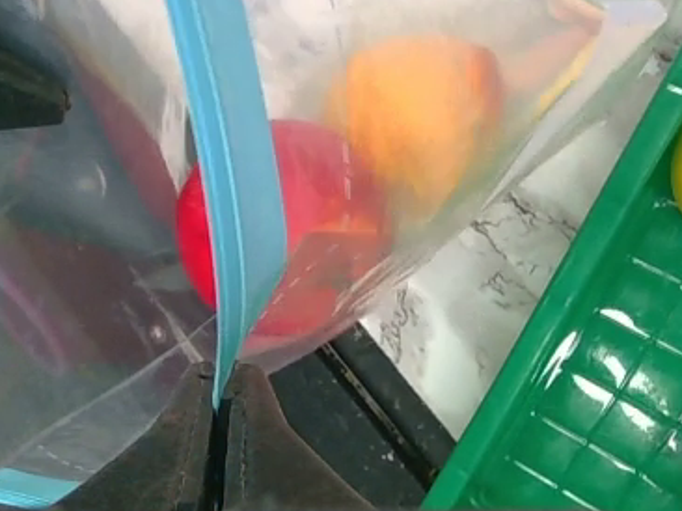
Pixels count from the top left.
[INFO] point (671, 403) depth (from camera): 32.7 cm
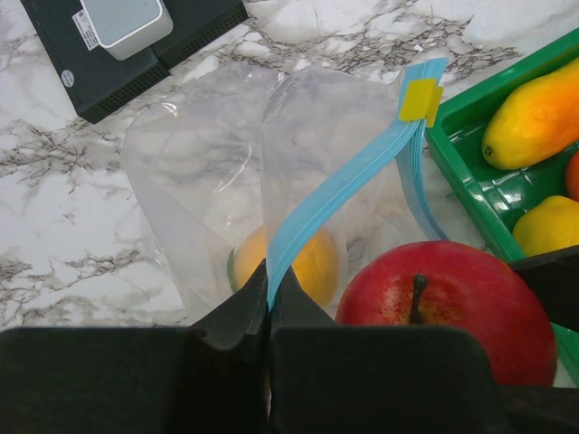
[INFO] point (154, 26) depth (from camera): 33.2 cm
